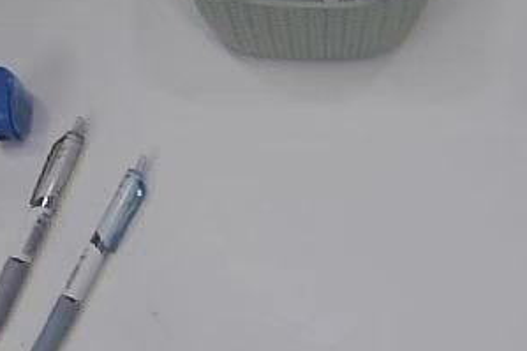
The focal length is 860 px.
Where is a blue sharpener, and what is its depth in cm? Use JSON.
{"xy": [4, 99], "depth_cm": 49.8}
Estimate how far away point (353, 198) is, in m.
0.51
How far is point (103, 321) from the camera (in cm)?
48.9
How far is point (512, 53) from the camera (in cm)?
54.1
